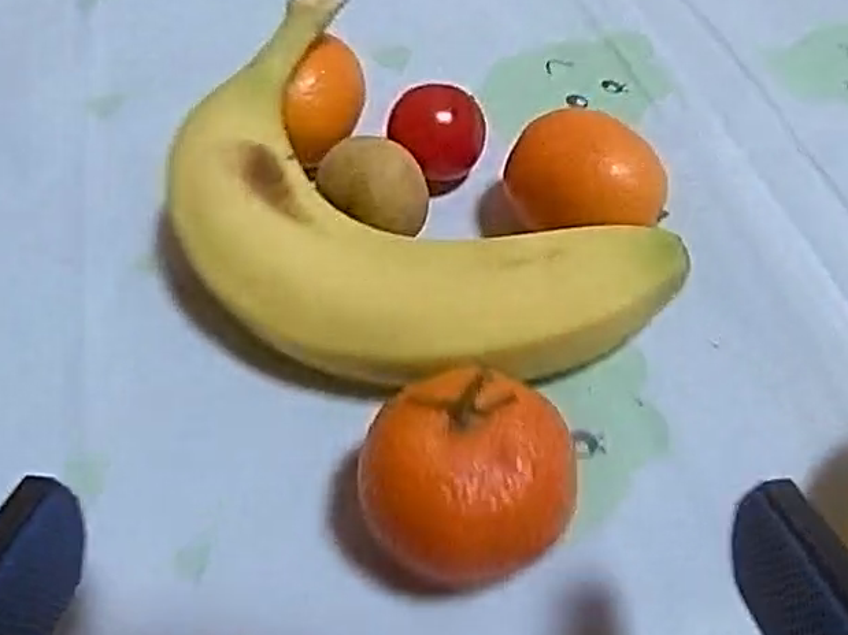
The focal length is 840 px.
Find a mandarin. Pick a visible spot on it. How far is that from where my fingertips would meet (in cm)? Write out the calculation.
Where the fingertips would meet: pixel (402, 464), depth ≈ 13.1 cm
Mandarin: pixel (469, 475), depth ≈ 13.8 cm
Forward = object depth - fingertip depth = 13.8 - 13.1 = 0.7 cm
Right of the fingertips ≈ 1.1 cm
Down from the fingertips ≈ 0.4 cm
Total distance = √(forward² + right² + down²) = √(0.7² + 1.1² + 0.4²) = 1.4 cm
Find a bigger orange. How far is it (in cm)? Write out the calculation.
Position in the image: (585, 174)
Edge pixels: (501, 167), (660, 160)
Size in pixels = √((660 - 501)² + (167 - 160)²) = 159 px
Real size ≈ 3.8 cm
Depth = focal length × real size / size in pixels = 840 × 3.8 / 159 = 20.1 cm
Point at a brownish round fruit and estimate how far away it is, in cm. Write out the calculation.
Position in the image: (373, 188)
Edge pixels: (325, 156), (428, 207)
Size in pixels = √((428 - 325)² + (207 - 156)²) = 115 px
Real size ≈ 2.7 cm
Depth = focal length × real size / size in pixels = 840 × 2.7 / 115 = 19.7 cm
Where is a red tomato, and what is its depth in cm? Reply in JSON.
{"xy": [437, 133], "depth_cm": 21.2}
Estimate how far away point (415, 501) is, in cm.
13.7
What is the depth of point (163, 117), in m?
0.248
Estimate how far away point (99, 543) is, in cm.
16.0
